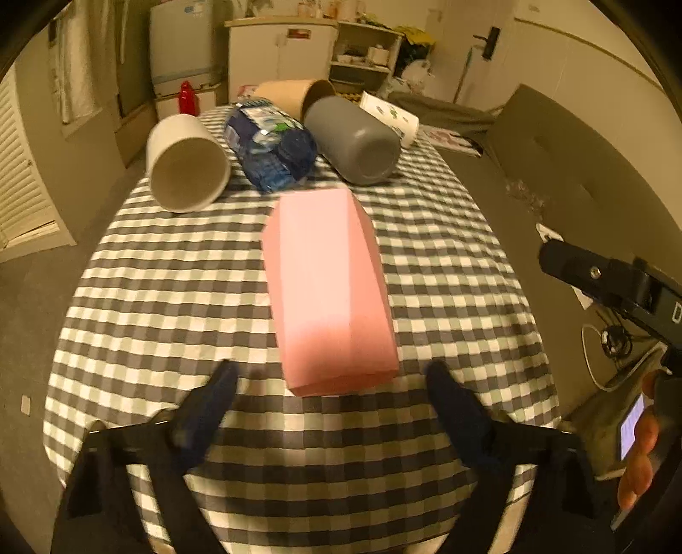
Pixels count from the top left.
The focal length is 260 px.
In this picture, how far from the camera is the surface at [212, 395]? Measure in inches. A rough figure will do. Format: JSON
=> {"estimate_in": 3}
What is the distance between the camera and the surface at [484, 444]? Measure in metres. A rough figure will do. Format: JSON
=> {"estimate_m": 0.06}
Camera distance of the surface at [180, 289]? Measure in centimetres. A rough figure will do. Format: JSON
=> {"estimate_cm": 16}
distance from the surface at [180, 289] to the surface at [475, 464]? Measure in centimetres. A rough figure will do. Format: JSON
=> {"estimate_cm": 18}
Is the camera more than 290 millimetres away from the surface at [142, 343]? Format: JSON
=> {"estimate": false}
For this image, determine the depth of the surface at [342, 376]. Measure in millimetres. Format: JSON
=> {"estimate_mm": 95}
